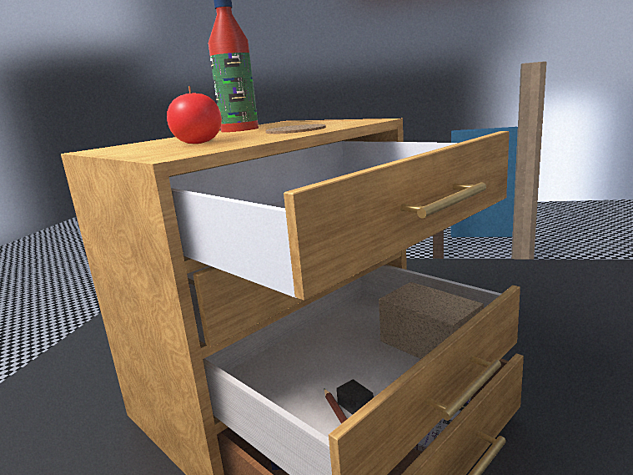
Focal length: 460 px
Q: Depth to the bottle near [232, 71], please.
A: About 79 cm.
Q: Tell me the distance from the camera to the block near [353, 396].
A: About 59 cm from the camera.
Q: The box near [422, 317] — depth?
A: It's about 67 cm away.
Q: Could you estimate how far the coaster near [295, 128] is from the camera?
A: The depth is 72 cm.
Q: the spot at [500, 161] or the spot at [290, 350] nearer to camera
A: Looks like the spot at [500, 161].
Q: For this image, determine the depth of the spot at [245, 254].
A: 45 cm, roughly.
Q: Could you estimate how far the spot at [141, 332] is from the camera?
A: I'd estimate 66 cm.
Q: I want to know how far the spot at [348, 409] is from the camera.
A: It's roughly 60 cm from the lens.
